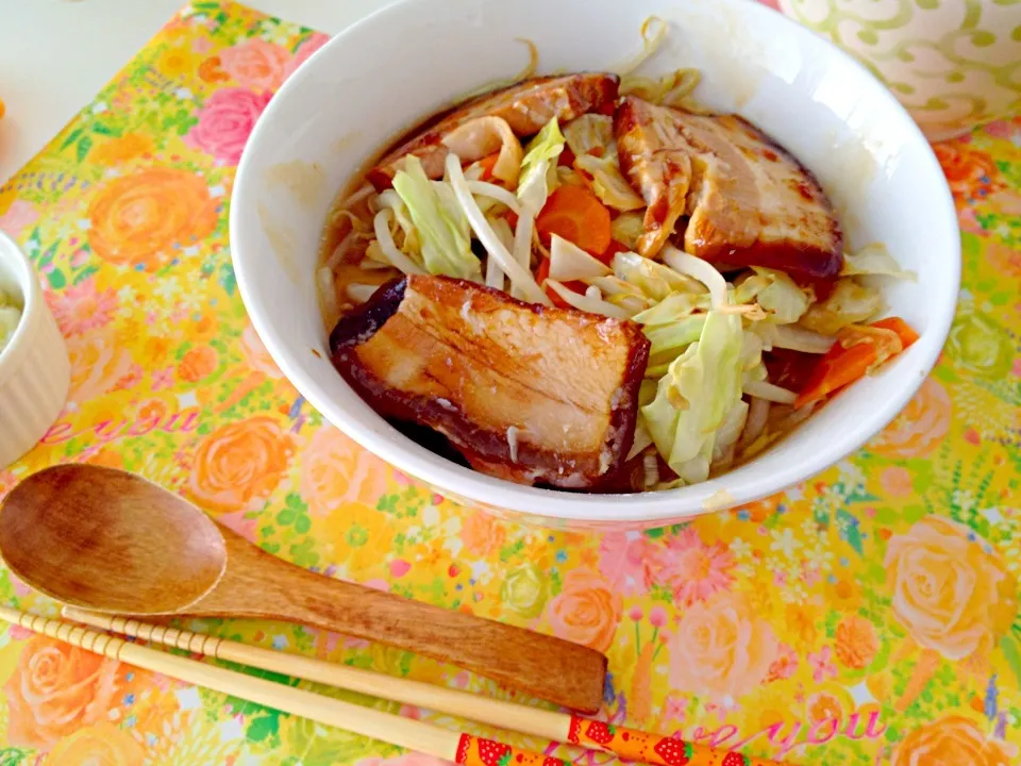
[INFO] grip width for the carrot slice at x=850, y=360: 13 millimetres
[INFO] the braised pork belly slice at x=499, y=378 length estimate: 79 millimetres
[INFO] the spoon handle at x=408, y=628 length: 105 millimetres
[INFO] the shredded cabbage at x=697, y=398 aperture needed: 19 millimetres
